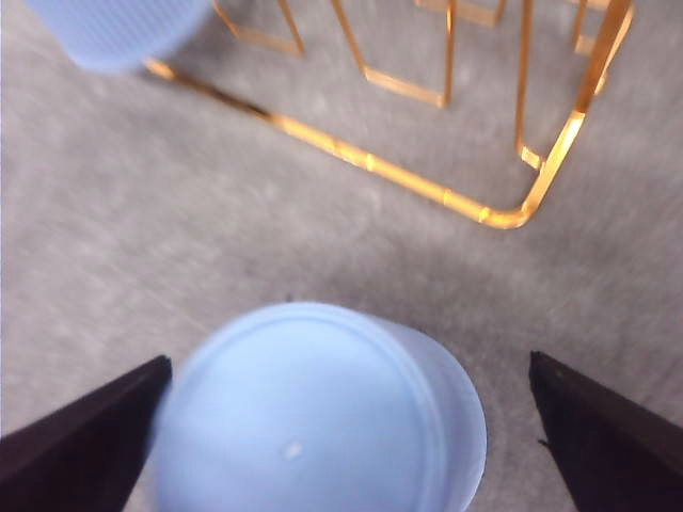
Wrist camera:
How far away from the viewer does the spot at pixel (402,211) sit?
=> 21.5 cm
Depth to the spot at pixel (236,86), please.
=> 25.5 cm
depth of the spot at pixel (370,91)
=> 23.8 cm
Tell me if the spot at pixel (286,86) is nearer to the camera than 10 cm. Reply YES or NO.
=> NO
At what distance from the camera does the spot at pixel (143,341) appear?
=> 21.9 cm
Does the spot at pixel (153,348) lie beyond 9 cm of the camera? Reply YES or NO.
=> YES
